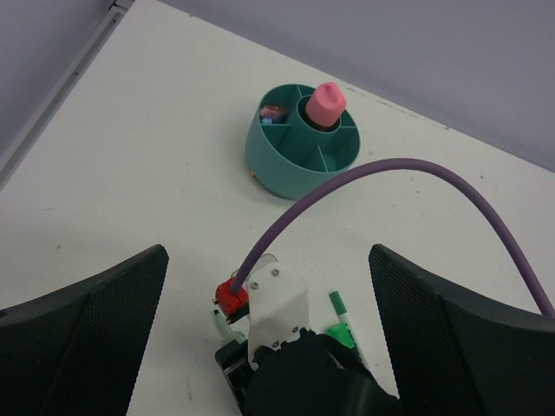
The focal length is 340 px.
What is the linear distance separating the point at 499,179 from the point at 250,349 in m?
0.69

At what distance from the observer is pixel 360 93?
26.63 inches

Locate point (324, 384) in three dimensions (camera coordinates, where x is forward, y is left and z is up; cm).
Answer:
(16.1, -2.0, -8.3)

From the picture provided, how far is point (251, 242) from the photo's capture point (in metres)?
0.45

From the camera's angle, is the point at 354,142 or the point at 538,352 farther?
the point at 354,142

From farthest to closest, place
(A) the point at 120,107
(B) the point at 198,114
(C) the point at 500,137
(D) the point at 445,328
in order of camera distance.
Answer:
(C) the point at 500,137 → (B) the point at 198,114 → (A) the point at 120,107 → (D) the point at 445,328

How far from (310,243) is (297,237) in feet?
0.06

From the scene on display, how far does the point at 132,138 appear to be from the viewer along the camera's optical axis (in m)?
0.46

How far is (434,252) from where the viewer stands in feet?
1.82

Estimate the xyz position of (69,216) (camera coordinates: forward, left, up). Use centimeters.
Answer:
(38.6, 24.6, -0.6)

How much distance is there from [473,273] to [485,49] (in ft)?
1.32

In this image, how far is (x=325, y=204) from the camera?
52.2 cm

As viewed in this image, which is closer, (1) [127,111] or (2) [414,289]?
(2) [414,289]

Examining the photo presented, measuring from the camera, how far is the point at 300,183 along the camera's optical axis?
0.44 m

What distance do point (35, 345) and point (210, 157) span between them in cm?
43.0

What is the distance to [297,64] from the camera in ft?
2.13

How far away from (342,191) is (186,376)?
345 millimetres

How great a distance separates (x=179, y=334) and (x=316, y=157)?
26.9cm

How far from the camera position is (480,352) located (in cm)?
7.4

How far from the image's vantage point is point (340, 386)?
15.6 centimetres

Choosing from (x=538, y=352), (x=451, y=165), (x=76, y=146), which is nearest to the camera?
(x=538, y=352)

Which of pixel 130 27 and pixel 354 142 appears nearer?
pixel 354 142

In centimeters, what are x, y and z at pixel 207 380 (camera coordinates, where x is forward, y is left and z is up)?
(36.1, 8.1, -18.3)
